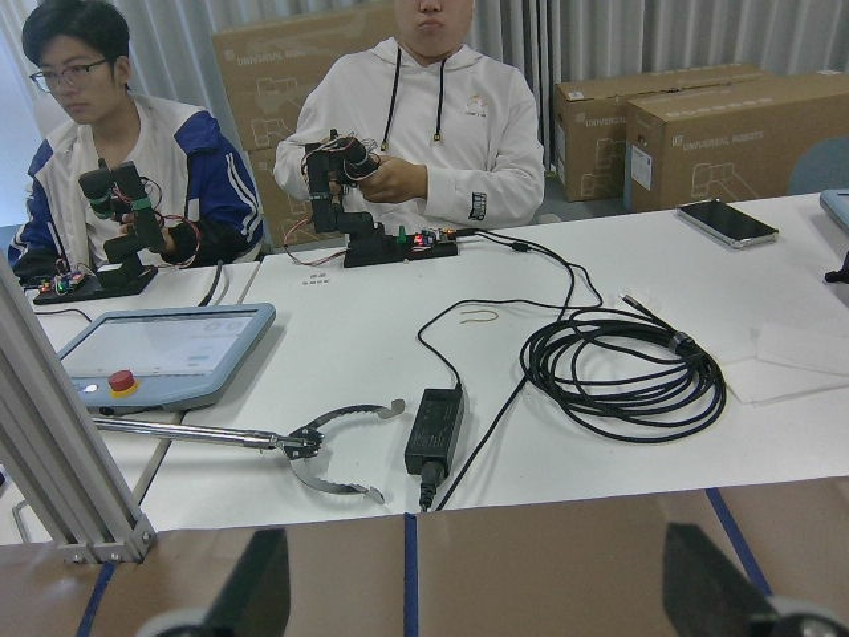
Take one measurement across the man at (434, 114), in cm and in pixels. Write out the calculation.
True size ≈ 53.8 cm
Edges: (298, 122), (534, 109)
Size in the image = √((534 - 298)² + (122 - 109)²) = 236 px
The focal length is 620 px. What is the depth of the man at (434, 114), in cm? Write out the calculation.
Distance = focal length × true size / size in the image = 620 × 53.8 / 236 = 141.3 cm
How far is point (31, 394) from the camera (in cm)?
40.0
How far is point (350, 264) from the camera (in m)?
1.068
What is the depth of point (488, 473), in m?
0.631
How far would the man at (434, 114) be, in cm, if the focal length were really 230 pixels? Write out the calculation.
Distance = focal length × true size / size in the image = 230 × 53.8 / 236 = 52.4 cm
